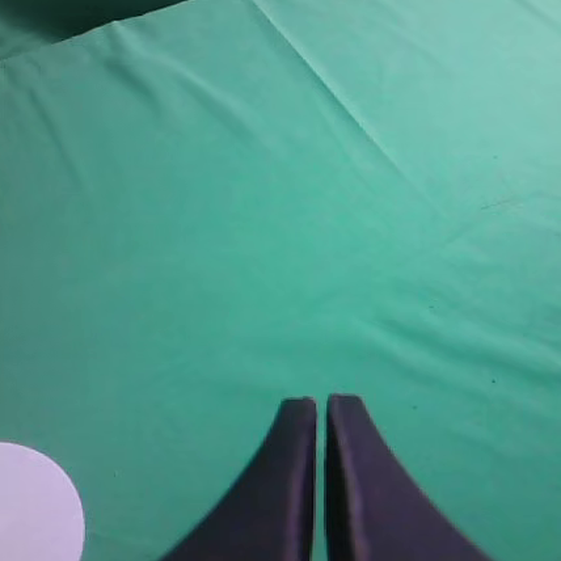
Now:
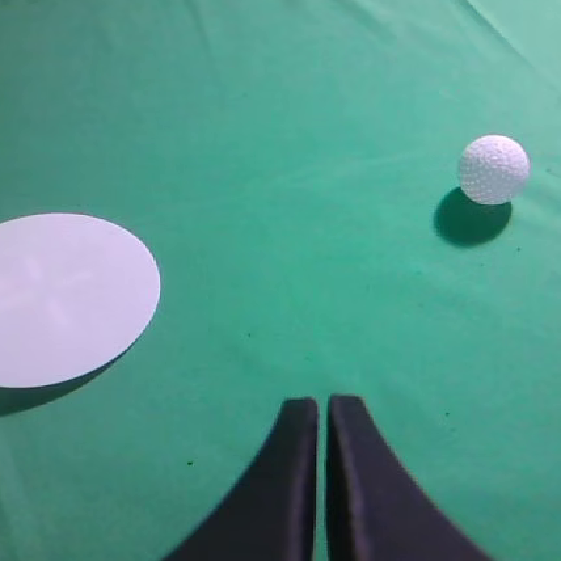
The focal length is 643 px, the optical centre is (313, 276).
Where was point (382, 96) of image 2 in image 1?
[266, 229]
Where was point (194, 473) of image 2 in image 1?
out of view
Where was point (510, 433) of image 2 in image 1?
out of view
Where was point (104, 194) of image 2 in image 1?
[0, 403]
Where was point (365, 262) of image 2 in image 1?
hidden
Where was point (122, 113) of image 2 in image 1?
out of view
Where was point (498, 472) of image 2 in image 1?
out of view
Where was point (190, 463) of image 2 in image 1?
out of view
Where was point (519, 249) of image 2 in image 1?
[416, 407]
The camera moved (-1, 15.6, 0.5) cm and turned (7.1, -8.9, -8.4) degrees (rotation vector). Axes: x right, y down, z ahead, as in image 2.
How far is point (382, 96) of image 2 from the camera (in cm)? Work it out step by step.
In image 1: (266, 229)
Lens distortion: small
With the camera's turn undone = (266, 229) rotated by (-7.1, 8.9, 8.4) degrees = (367, 310)
Shift in y = 310 - 96 = 214 px
Pixels from centre = 310 - 276 = 34 px
Depth = (focal length * move down - pixels from centre * move ahead) / shift = (643 * 15.6 - 34 * 0.5) / 214 = (10030.8 - 17) / 214 = 10013.8 / 214 = 46.8 cm
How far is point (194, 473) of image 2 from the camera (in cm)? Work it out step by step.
In image 1: out of view, so can't triangulate
Estimated depth: about 28.3 cm
